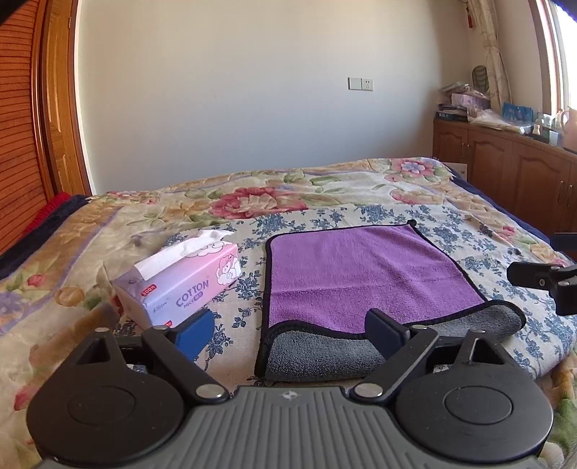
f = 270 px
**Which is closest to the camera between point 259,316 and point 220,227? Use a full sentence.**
Looking at point 259,316 and point 220,227, what sits nearer the lens is point 259,316.

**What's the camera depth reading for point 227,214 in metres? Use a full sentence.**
From the lens, point 227,214 is about 0.66 metres away.

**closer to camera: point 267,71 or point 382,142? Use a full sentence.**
The nearer to the camera, of point 267,71 and point 382,142, is point 267,71.

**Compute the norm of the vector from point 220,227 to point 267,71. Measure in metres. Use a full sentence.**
As the crow flies, point 220,227 to point 267,71 is 1.30 metres.

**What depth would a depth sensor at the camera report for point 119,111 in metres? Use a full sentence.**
The range from the camera to point 119,111 is 1.30 metres.

